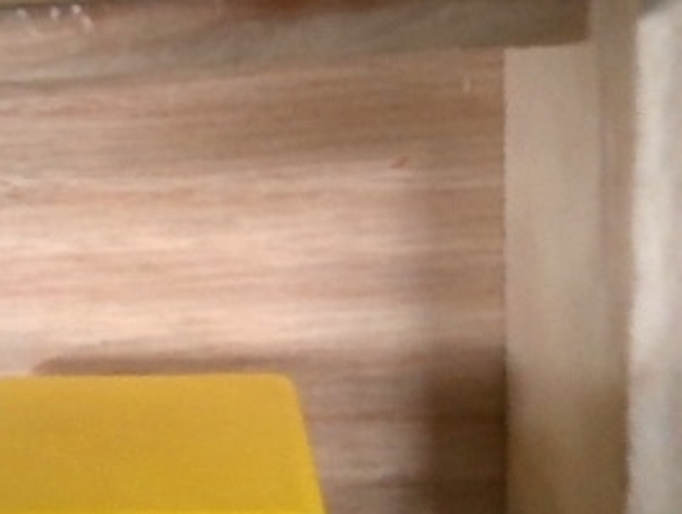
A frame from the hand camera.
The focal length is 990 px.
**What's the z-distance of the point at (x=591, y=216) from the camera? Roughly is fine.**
It's roughly 5 inches from the lens.

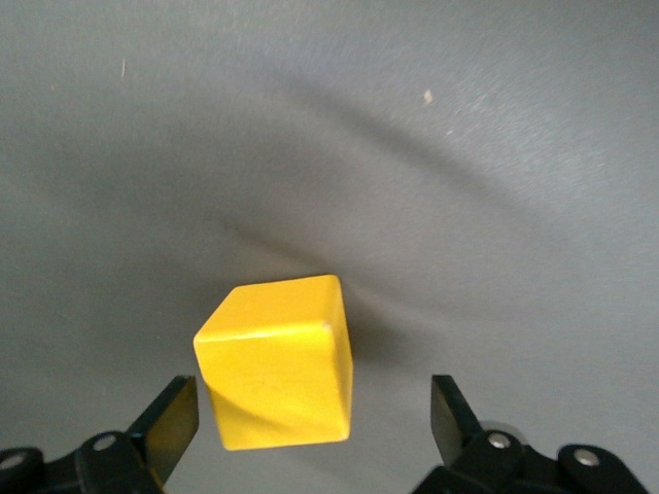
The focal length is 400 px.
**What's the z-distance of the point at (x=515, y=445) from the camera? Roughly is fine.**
It's roughly 4 inches from the lens.

